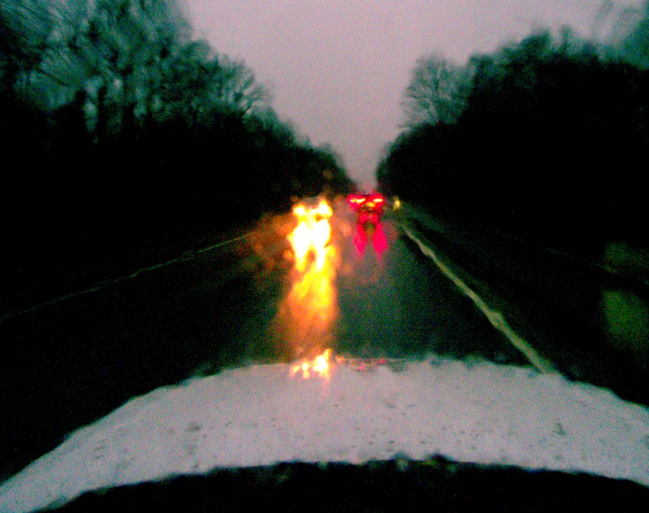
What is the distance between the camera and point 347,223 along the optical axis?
25440mm

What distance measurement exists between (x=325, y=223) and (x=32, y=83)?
1736 cm

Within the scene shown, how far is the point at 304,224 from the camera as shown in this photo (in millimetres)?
28500

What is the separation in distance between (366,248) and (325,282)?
1782 centimetres

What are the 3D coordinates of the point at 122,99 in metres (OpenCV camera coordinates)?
(-11.52, -8.85, 25.49)

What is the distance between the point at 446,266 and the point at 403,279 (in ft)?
5.00

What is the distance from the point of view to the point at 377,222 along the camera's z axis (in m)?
25.5

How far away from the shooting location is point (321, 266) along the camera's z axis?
30.9 ft

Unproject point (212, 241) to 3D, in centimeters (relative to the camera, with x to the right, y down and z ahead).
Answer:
(-413, -56, 1715)

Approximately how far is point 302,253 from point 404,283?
4.74m

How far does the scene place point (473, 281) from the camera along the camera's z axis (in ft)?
25.8

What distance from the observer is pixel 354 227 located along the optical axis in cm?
2552

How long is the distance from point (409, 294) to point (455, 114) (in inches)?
1289

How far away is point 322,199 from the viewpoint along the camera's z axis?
2834 centimetres

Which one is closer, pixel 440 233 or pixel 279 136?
pixel 440 233

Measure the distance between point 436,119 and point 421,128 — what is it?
6.31 ft

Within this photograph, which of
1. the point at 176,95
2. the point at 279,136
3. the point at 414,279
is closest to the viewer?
the point at 414,279

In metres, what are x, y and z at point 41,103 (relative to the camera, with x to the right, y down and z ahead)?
(-8.68, -4.65, 13.97)

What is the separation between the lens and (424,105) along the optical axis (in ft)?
144

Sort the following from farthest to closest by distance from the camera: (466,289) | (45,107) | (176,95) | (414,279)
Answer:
1. (176,95)
2. (45,107)
3. (414,279)
4. (466,289)

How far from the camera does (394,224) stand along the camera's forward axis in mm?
25174

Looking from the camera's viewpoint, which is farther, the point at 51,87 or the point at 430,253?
the point at 51,87

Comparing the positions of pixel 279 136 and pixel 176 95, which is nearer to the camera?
pixel 176 95
